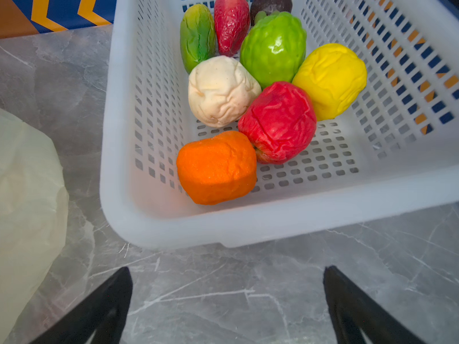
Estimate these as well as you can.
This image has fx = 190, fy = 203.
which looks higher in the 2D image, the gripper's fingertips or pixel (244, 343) the gripper's fingertips
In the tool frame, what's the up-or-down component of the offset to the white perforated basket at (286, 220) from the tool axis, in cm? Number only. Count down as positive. -2.2
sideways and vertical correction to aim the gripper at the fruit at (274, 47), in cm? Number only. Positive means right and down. [+5.1, -10.0]
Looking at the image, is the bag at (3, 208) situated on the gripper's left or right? left
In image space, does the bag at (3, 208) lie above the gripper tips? yes
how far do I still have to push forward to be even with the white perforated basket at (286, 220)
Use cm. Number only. 1.3
